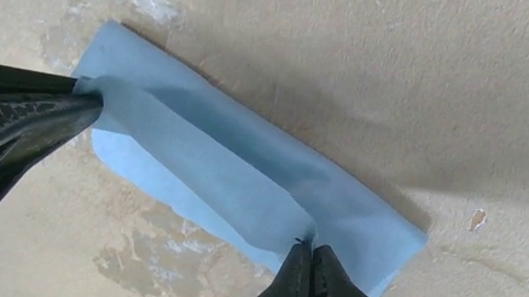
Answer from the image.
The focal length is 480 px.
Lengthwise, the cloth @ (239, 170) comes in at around 5.4 inches.
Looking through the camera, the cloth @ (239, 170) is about 6.0 inches away.
